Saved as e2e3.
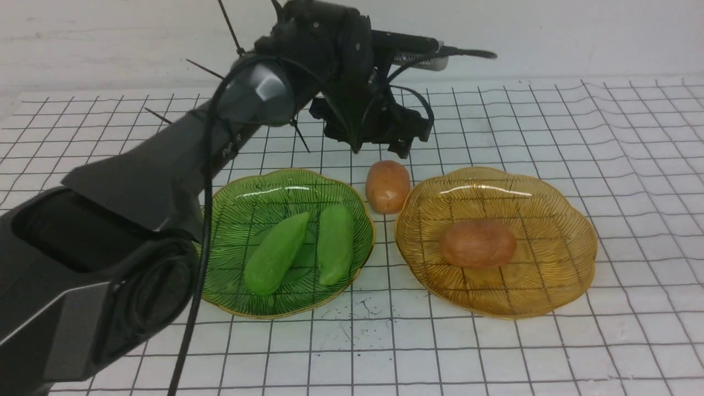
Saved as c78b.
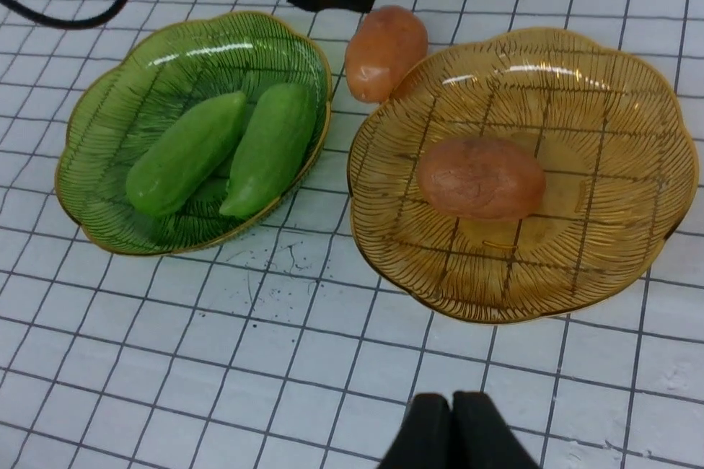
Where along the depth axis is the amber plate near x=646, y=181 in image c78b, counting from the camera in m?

0.482

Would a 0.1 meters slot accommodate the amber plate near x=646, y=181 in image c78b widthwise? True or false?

false

